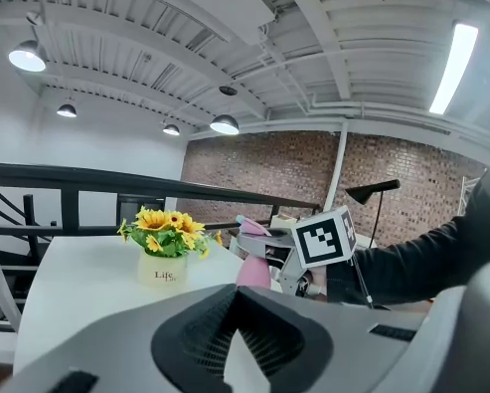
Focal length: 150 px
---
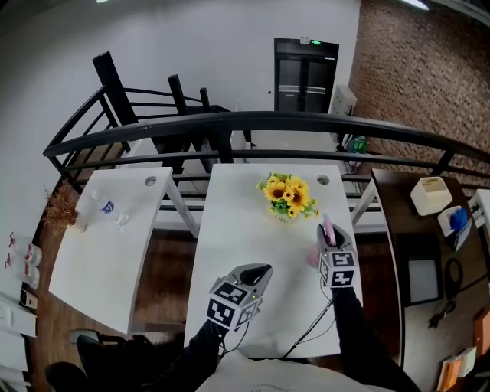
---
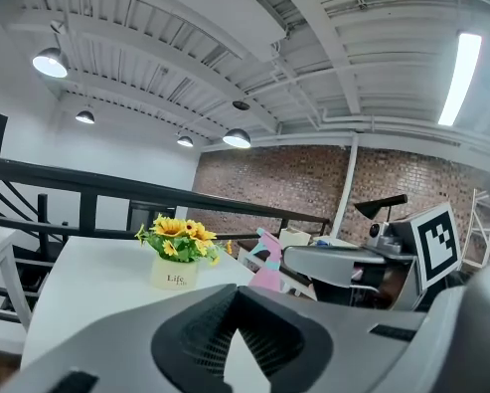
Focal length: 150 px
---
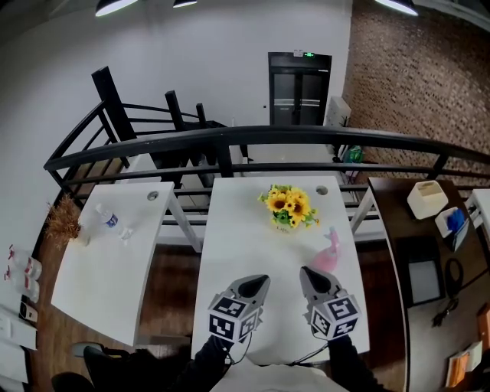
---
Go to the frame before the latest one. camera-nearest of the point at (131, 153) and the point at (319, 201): point at (319, 201)
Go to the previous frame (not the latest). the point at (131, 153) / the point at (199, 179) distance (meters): 2.5
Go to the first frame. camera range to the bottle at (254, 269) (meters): 0.3
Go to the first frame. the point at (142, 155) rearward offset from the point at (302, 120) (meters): 0.9
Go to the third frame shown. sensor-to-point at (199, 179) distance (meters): 5.4
